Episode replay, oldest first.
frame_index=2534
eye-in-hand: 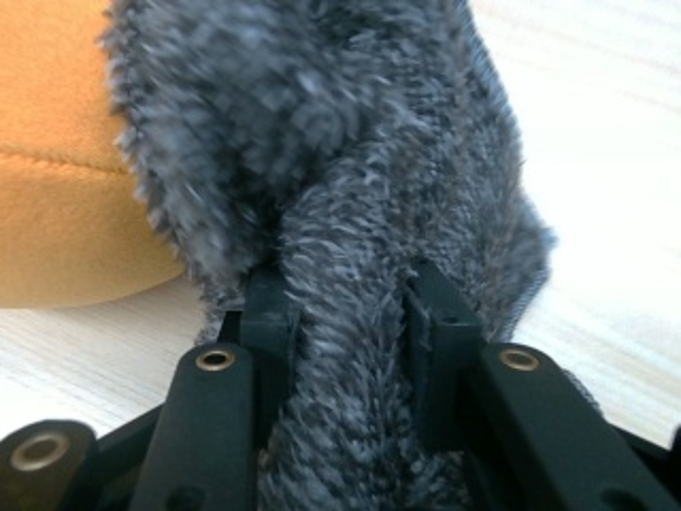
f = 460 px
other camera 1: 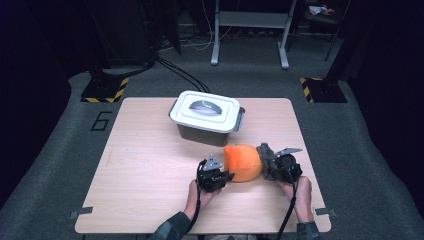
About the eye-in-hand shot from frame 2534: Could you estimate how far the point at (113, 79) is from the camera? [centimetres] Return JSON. {"value_cm": 7.7}
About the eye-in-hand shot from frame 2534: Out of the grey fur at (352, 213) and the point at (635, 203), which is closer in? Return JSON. {"value": "grey fur at (352, 213)"}
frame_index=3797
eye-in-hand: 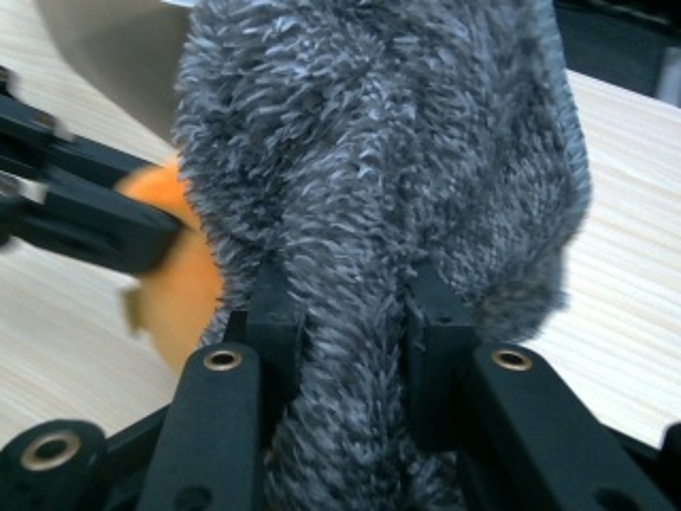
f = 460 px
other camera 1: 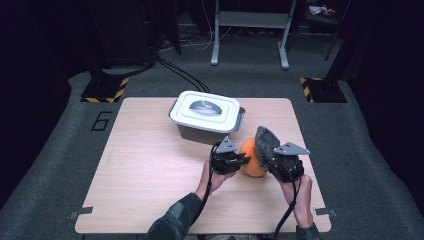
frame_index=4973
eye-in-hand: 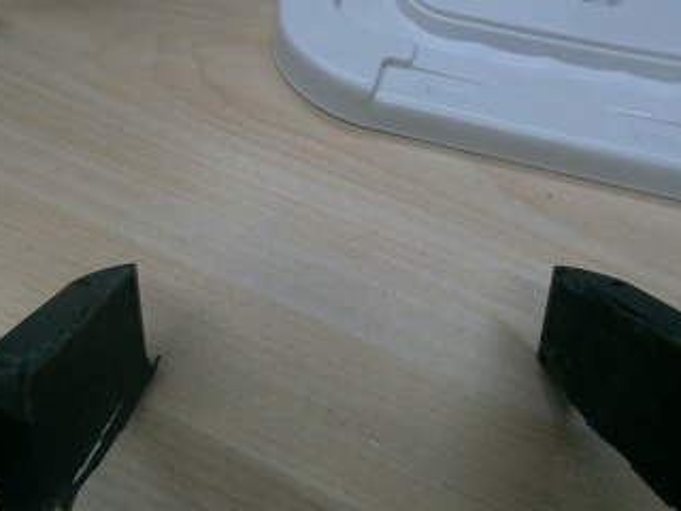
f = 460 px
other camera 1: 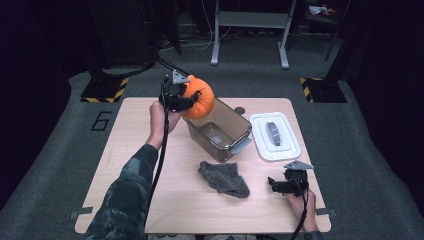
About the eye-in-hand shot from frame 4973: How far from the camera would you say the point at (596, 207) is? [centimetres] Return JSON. {"value_cm": 12.4}
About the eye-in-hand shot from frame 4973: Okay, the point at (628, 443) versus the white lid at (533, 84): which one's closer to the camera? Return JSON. {"value": "point at (628, 443)"}
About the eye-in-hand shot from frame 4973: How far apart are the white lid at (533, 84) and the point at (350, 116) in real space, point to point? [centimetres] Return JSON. {"value_cm": 5.3}
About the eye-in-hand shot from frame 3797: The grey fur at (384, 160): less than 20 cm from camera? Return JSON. {"value": true}
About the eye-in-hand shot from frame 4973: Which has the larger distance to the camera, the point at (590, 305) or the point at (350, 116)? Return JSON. {"value": "point at (350, 116)"}
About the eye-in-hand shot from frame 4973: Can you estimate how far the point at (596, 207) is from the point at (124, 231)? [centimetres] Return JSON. {"value_cm": 12.0}
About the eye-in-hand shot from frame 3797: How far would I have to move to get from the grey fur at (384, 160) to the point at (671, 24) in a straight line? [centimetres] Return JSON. {"value_cm": 238.6}
